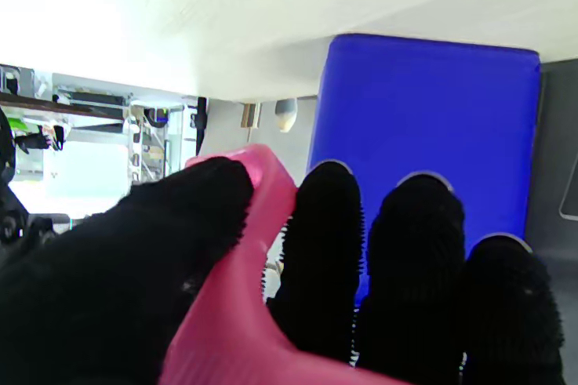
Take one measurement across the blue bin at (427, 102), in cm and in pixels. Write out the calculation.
True size ≈ 19.6 cm
Edges: (315, 130), (531, 154)
Size in pixels = √((531 - 315)² + (154 - 130)²) = 217 px
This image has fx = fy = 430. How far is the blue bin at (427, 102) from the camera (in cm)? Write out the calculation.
Depth = focal length × true size / size in pixels = 430 × 19.6 / 217 = 38.8 cm
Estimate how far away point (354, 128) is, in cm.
38.7
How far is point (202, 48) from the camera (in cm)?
48.4
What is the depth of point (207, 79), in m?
0.68
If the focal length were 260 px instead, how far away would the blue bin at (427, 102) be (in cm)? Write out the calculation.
Depth = focal length × true size / size in pixels = 260 × 19.6 / 217 = 23.5 cm
